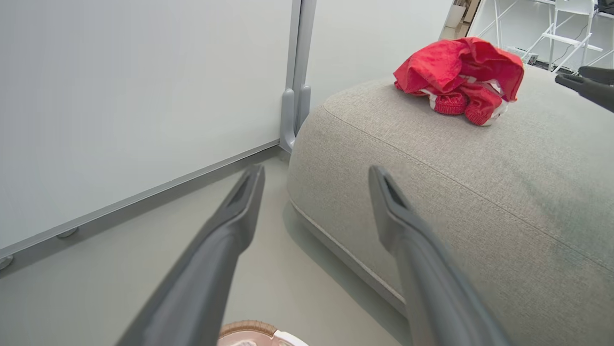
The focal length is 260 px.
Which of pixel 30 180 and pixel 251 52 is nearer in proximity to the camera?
pixel 30 180

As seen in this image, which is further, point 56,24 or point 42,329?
point 42,329

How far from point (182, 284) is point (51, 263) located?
25.69 inches

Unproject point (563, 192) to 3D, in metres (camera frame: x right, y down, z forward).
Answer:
(0.311, 0.024, 0.304)

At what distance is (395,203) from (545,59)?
159.29 inches

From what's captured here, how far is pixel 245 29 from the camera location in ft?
1.762

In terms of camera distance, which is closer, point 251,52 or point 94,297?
point 94,297

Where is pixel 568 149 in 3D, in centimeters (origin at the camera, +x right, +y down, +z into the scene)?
(39.2, -3.4, 37.1)

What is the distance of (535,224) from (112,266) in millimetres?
690

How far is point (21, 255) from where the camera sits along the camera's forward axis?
492 millimetres

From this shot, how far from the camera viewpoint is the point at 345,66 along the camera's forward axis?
2.797 ft

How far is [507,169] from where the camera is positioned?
0.330 meters

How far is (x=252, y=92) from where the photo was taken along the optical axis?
63.9cm

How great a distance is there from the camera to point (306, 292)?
531mm

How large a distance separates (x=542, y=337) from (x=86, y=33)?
714 millimetres

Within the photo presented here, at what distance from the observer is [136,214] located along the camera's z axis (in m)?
0.612

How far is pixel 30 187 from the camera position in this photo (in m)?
0.409

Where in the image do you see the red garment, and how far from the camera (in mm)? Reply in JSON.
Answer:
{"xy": [461, 79], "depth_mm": 382}
